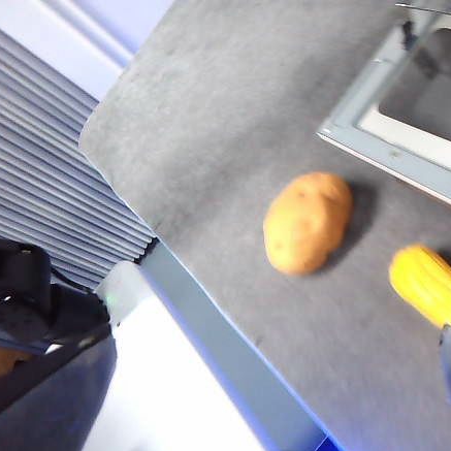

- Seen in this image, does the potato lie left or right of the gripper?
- right
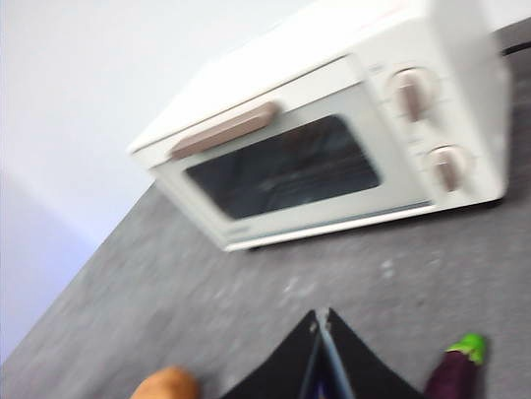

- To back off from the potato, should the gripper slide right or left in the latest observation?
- right
